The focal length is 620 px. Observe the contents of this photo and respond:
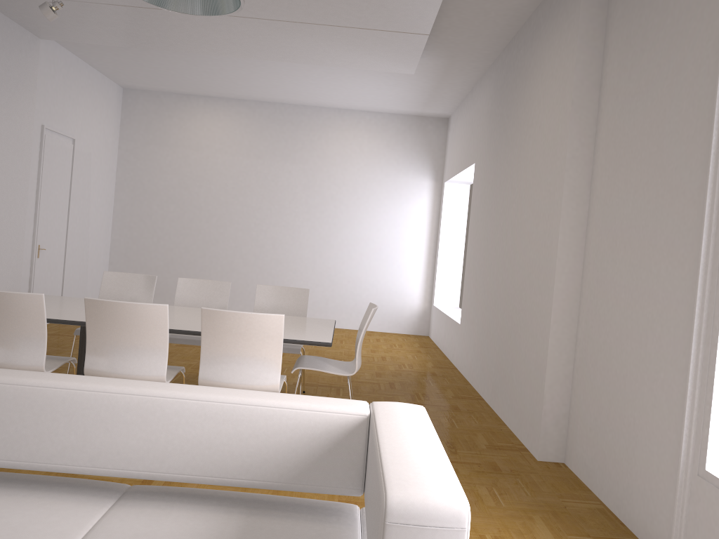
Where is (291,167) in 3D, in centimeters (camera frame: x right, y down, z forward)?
(-108, -142, 992)

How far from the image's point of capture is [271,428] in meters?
1.89

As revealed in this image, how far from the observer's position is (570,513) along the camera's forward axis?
3398 mm

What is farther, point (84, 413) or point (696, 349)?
point (696, 349)

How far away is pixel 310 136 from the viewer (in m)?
9.91

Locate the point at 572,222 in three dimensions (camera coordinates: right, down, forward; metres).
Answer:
(1.44, -0.23, 4.21)

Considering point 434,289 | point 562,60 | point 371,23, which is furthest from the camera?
point 434,289

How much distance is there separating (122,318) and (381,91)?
596 centimetres

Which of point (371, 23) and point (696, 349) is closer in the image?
point (696, 349)

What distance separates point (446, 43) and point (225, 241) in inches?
199

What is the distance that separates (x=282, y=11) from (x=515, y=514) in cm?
435

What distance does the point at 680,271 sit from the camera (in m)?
2.98

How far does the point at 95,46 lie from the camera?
7644 mm

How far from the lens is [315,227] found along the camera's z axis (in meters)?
9.94

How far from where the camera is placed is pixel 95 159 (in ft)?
29.7

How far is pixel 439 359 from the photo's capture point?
7.90 metres

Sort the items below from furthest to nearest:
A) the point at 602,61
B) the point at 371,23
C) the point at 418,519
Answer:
the point at 371,23
the point at 602,61
the point at 418,519

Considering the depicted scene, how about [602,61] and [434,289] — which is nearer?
[602,61]

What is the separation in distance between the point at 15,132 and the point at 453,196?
603 centimetres

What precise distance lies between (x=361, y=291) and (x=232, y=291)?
2.06 m

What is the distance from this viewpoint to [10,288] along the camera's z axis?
22.1 feet

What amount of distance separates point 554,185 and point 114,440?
3.47 m

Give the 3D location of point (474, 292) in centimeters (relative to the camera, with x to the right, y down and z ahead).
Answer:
(125, 39, 680)
